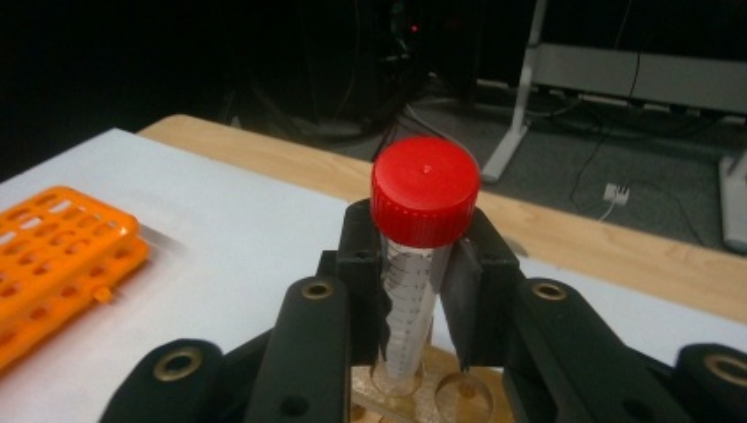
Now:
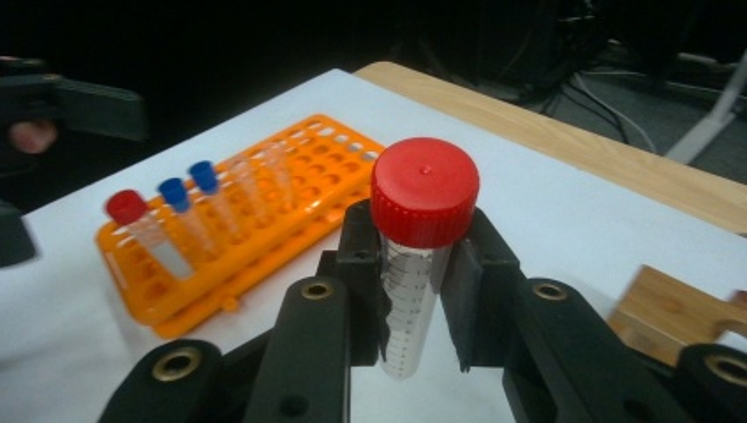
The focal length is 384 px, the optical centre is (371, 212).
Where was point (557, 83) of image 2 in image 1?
[392, 115]
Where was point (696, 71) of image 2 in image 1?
[497, 94]
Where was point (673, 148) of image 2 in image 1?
[490, 160]
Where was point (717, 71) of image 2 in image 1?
[510, 93]
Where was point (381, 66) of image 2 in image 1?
[174, 120]
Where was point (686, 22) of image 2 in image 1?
[474, 56]
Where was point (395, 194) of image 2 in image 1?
moved
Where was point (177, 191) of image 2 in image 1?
out of view
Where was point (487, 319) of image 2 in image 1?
on the gripper
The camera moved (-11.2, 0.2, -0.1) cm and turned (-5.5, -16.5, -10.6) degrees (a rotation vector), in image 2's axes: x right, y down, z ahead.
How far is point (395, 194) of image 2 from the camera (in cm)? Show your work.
Same point in image 1: it moved, so can't triangulate
Estimated depth ≈ 7.3 cm
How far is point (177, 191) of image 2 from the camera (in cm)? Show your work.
Same point in image 1: out of view, so can't triangulate
Estimated depth ≈ 24.0 cm
